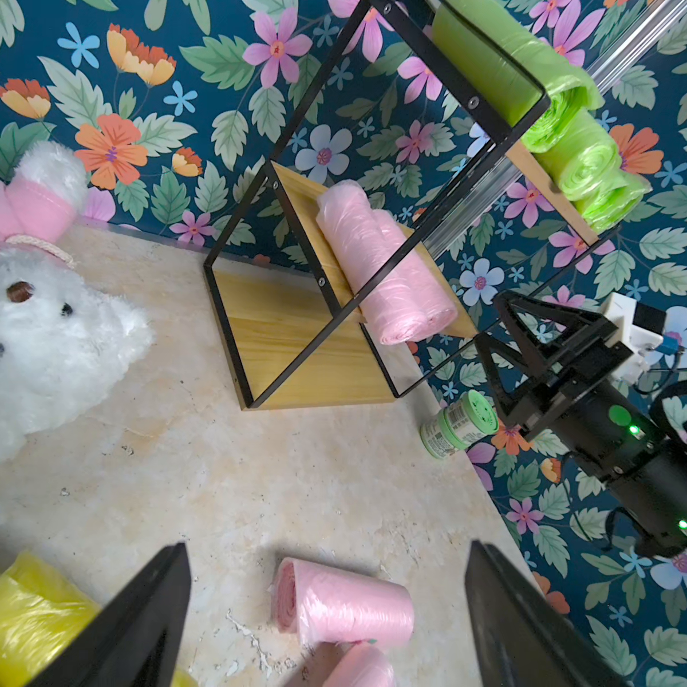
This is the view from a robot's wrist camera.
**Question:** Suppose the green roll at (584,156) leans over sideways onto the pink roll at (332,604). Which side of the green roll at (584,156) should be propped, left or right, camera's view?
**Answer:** left

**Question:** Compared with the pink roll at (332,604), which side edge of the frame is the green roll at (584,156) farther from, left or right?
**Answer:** left

